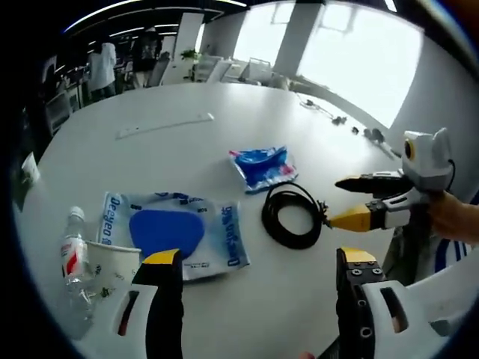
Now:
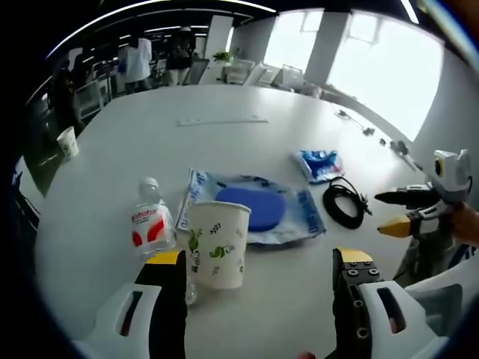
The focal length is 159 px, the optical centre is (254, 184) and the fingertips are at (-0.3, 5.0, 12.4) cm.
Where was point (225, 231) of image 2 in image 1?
[106, 274]
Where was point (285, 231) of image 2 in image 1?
[199, 264]
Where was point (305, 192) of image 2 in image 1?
[232, 209]
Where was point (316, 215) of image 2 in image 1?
[239, 243]
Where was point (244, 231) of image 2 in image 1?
[126, 273]
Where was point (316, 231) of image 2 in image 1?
[237, 264]
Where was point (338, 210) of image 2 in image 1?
[281, 227]
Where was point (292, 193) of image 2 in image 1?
[214, 211]
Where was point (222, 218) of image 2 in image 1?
[105, 259]
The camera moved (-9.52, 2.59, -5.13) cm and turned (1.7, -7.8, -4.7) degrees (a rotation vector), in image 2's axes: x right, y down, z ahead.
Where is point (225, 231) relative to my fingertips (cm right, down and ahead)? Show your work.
Match in image 1: (106, 274)
Lens distortion: too large to triangulate
Depth ≈ 13.8 cm
Right of the camera ≈ -2.7 cm
Down from the camera ≈ 4.3 cm
From the fingertips = (right, down, depth) - fingertips = (-2.7, 4.3, 13.8) - (-0.3, 5.0, 12.4) = (-2.4, -0.7, 1.4) cm
Is that point where the fingertips would close? maybe
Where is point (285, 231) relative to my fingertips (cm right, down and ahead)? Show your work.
Match in image 1: (199, 264)
Lens distortion: too large to triangulate
Depth ≈ 21.8 cm
Right of the camera ≈ 4.4 cm
Down from the camera ≈ 6.7 cm
From the fingertips = (right, down, depth) - fingertips = (4.4, 6.7, 21.8) - (-0.3, 5.0, 12.4) = (4.7, 1.7, 9.4) cm
Is that point where the fingertips would close? no
